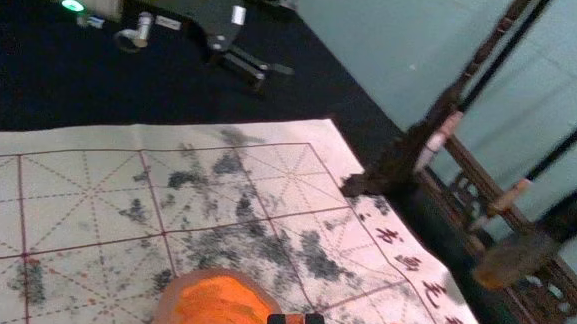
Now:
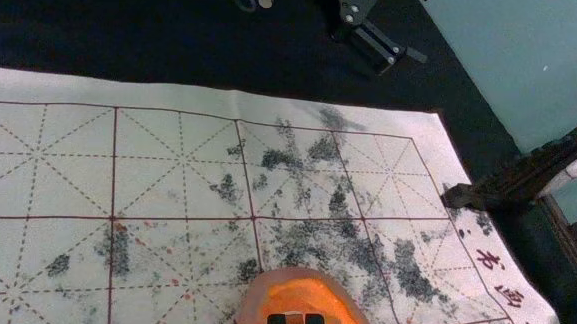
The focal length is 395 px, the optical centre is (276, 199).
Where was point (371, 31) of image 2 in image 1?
[238, 54]
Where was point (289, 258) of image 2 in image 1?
[201, 263]
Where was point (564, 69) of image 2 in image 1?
[425, 65]
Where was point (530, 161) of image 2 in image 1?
[402, 144]
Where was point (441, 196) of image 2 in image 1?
[340, 188]
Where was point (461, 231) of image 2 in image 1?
[361, 215]
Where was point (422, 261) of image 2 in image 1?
[327, 246]
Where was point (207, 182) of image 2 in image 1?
[116, 209]
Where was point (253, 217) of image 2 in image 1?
[164, 233]
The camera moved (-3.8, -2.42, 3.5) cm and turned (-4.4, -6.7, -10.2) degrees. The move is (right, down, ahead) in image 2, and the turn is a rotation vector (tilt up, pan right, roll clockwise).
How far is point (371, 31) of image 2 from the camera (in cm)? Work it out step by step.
Match in image 1: (238, 54)
Lens distortion: small
Without the rotation = (238, 54) rotated by (4.4, 6.7, 10.2) degrees = (313, 18)
Parallax in x = 313 − 371 = -58 px
Pixels from centre = 313 − 276 = 37 px
Depth = (focal length × move right − pixels from centre × move ahead) / parallax = (395 × (-3.8) − 37 × 3.5) / (-58) = (-1501 − 129.5) / (-58) = -1630.5 / (-58) = 28.1 cm
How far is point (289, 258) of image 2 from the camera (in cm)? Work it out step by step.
Match in image 1: (201, 263)
Lens distortion: small
Without the rotation = (201, 263) rotated by (4.4, 6.7, 10.2) degrees = (241, 222)
Parallax in x = 241 − 289 = -48 px
Pixels from centre = 241 − 276 = -35 px
Depth = (focal length × move right − pixels from centre × move ahead) / parallax = (395 × (-3.8) − (-35) × 3.5) / (-48) = (-1501 − (-122.5)) / (-48) = -1378.5 / (-48) = 28.7 cm
